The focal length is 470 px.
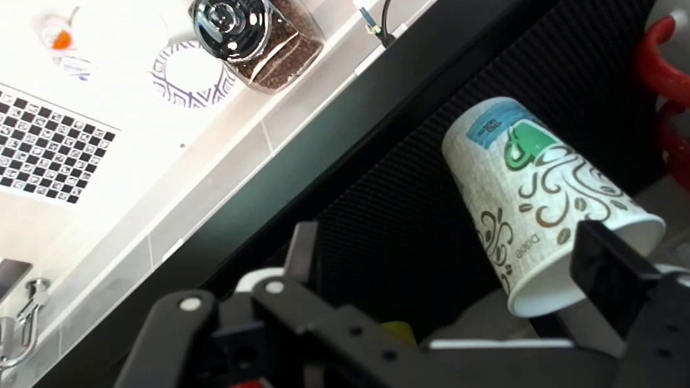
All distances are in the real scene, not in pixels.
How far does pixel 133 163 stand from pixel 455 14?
0.95 metres

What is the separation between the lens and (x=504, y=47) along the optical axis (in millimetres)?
262

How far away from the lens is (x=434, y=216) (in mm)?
374

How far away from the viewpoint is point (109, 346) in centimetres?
40.6

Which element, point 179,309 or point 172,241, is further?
point 172,241

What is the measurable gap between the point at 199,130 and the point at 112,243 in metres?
0.36

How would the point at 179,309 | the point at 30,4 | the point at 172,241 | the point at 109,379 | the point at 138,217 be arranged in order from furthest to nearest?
the point at 138,217 → the point at 172,241 → the point at 30,4 → the point at 109,379 → the point at 179,309

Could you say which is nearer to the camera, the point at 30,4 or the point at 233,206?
the point at 233,206

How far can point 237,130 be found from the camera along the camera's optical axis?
0.98 meters

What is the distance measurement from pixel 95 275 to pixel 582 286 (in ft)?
3.98

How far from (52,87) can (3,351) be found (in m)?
0.69

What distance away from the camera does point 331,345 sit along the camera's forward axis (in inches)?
3.46

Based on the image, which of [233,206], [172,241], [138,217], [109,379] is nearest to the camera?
[233,206]

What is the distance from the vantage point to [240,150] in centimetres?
96.7

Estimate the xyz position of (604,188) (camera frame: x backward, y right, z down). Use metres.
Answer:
(-0.226, 0.126, -0.003)

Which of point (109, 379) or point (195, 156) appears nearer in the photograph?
point (109, 379)

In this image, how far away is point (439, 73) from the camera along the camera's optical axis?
10.41 inches

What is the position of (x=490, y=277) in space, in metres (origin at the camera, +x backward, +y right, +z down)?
(-0.504, 0.156, 0.089)

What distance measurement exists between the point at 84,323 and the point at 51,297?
193mm

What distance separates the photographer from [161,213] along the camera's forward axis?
1062 mm

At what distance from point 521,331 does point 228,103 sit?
2.464 feet

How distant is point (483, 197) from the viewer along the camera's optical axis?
27.0cm

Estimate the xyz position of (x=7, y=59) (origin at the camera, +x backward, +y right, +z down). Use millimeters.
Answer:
(-821, -575, -230)
